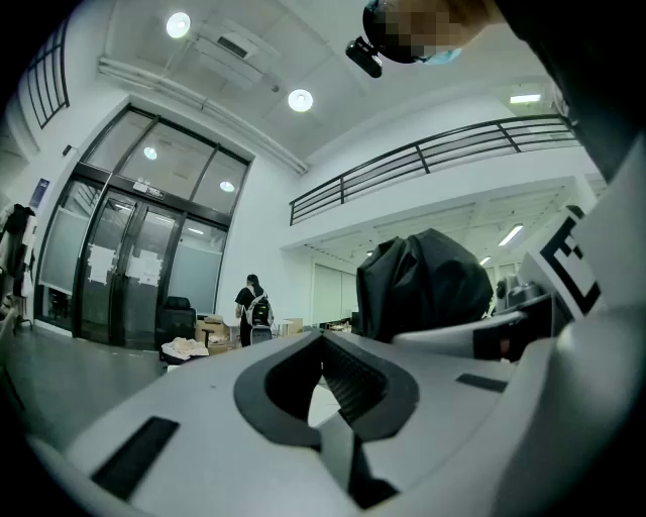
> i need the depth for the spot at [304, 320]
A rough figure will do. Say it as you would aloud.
three hundred eighty centimetres
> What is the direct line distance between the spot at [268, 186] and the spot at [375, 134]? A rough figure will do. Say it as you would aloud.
two hundred seventy-eight centimetres
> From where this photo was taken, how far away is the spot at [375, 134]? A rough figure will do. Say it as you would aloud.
two hundred sixty-five centimetres
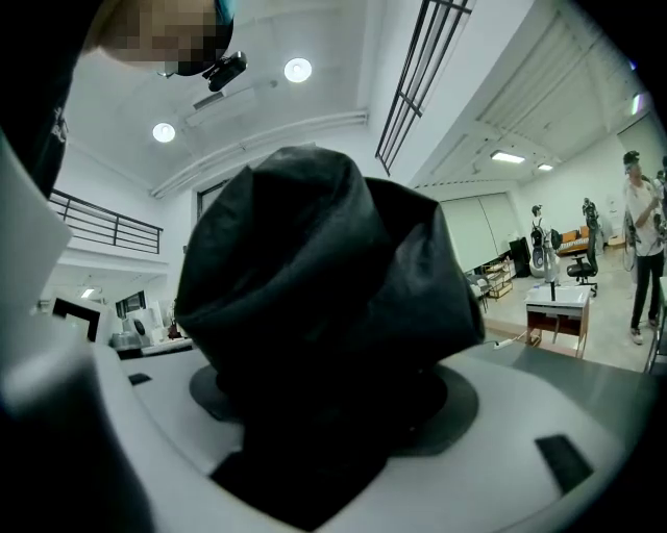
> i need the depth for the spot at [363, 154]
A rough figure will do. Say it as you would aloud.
three hundred twenty-three centimetres
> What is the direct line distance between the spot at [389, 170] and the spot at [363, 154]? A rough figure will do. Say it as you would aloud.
seventy-eight centimetres
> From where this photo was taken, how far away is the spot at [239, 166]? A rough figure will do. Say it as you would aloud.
three hundred twenty-seven centimetres
